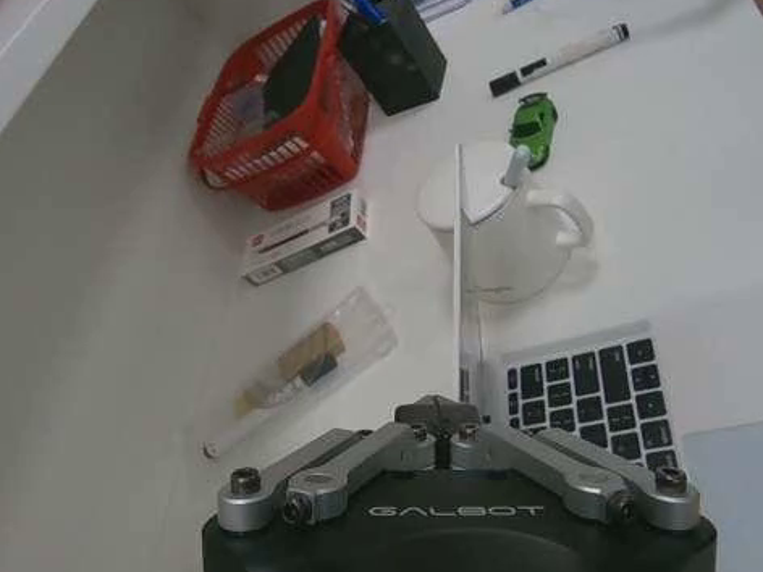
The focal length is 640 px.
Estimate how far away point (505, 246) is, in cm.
45.3
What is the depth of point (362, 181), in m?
0.712
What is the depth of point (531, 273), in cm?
47.5
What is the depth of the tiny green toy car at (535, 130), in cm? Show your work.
True size ≈ 3.9 cm
Edge pixels: (512, 126), (553, 134)
Size in the image = √((553 − 512)² + (134 − 126)²) = 42 px
Distance = focal length × true size ÷ size in the image = 640 × 3.9 ÷ 42 = 59.4 cm
